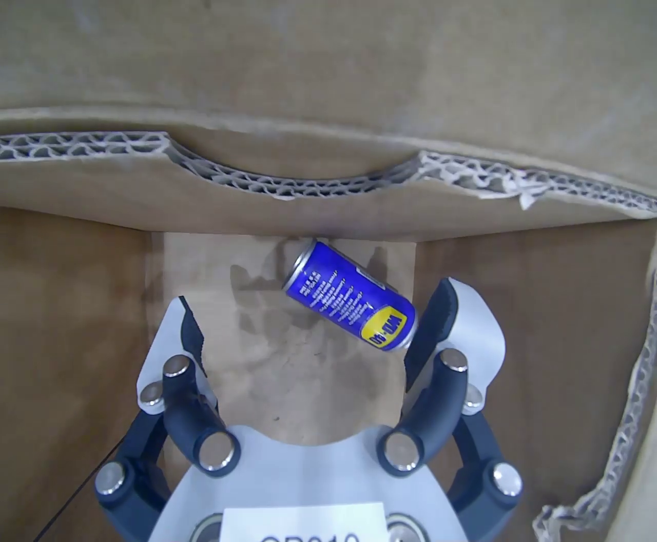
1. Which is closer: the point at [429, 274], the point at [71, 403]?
point at [71, 403]
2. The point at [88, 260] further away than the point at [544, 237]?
Yes
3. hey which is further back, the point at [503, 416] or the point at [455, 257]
point at [455, 257]
